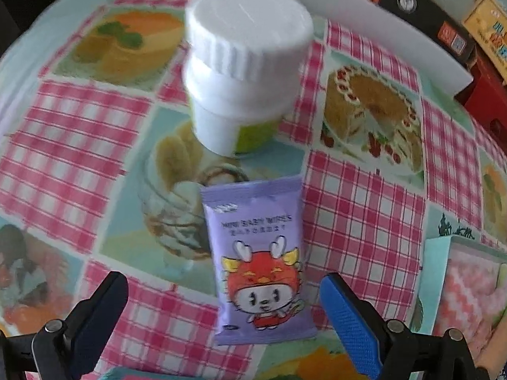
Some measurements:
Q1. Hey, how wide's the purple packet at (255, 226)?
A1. 5.0 centimeters.

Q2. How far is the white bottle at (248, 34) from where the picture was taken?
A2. 6.8 centimeters.

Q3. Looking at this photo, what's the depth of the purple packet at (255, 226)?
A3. 13.9 centimeters.

